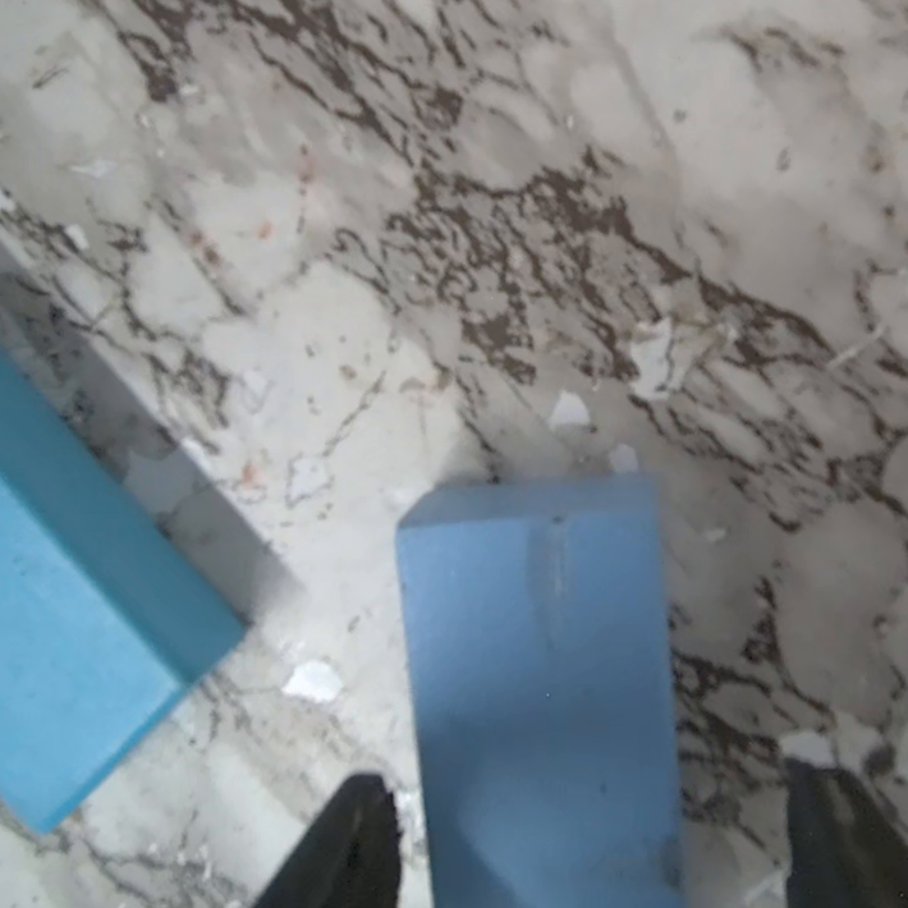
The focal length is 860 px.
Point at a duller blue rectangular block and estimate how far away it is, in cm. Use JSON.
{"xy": [542, 748], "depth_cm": 9.3}
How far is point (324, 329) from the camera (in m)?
0.108
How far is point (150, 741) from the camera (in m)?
0.115
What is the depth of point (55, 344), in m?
0.112
